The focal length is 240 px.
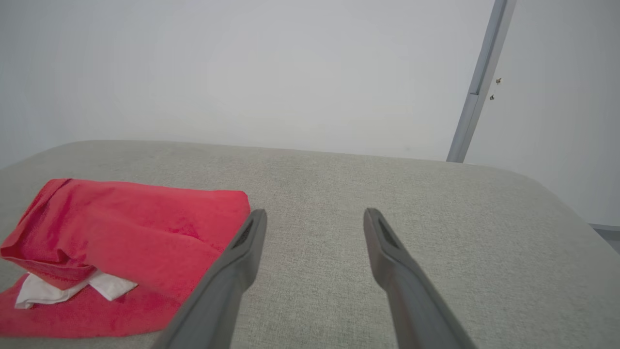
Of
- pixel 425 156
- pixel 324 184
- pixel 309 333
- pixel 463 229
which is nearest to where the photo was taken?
pixel 309 333

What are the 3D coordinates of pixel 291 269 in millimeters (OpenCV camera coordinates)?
(-17, 91, 230)

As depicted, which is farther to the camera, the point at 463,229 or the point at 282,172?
the point at 282,172

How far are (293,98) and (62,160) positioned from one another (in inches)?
19.80

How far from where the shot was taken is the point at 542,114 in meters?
0.570

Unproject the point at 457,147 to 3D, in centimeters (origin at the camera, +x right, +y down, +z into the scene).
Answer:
(39.7, -7.3, 64.0)

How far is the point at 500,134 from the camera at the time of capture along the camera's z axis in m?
0.615

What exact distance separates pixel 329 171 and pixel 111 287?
11.41 inches

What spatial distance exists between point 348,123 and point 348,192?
32.4 cm

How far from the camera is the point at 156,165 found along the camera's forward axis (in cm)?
40.9

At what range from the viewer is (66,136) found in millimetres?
784

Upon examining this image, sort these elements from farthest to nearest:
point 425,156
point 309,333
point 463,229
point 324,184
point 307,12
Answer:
1. point 425,156
2. point 307,12
3. point 324,184
4. point 463,229
5. point 309,333

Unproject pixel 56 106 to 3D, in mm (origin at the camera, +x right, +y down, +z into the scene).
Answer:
(-805, -215, 729)

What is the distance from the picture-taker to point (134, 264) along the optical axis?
178 millimetres

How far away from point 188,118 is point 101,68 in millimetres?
268

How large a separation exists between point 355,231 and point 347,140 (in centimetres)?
40.1

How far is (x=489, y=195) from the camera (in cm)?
34.1

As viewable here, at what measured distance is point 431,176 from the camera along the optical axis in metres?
0.382

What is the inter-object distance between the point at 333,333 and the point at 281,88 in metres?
0.536

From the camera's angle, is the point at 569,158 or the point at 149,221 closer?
the point at 149,221

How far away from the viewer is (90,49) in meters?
0.614

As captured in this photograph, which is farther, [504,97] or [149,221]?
[504,97]

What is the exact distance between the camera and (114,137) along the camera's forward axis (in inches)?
29.65
